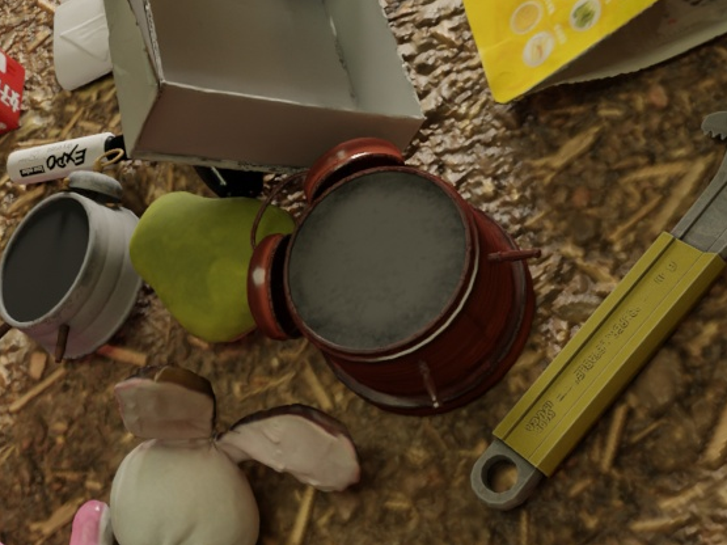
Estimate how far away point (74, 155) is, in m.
0.83
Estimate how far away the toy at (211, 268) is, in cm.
70.7
